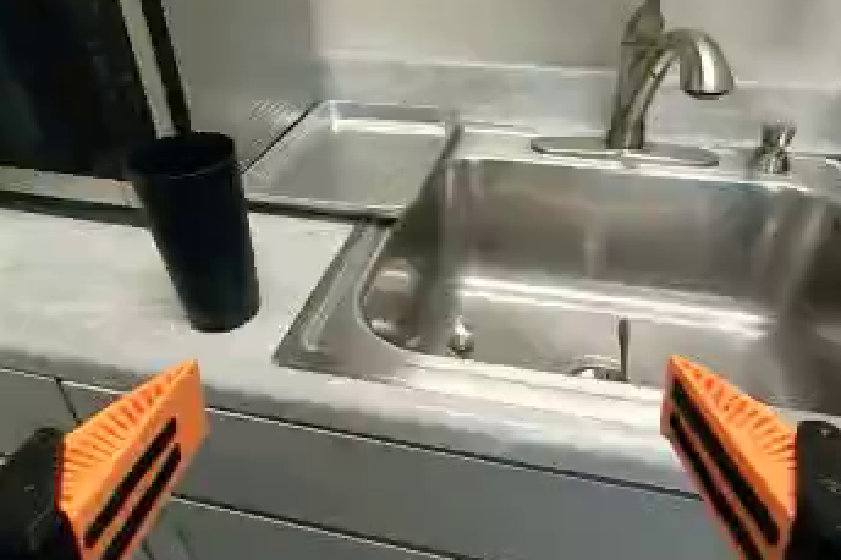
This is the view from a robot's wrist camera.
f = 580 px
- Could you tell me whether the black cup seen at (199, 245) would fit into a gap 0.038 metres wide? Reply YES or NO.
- NO
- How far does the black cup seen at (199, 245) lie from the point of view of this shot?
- 49.0 centimetres
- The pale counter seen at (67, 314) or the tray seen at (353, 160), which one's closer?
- The pale counter
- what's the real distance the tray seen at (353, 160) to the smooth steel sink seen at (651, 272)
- 47.0 centimetres
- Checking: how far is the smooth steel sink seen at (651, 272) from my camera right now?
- 86.8 centimetres
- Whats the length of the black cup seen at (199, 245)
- 17.9 centimetres
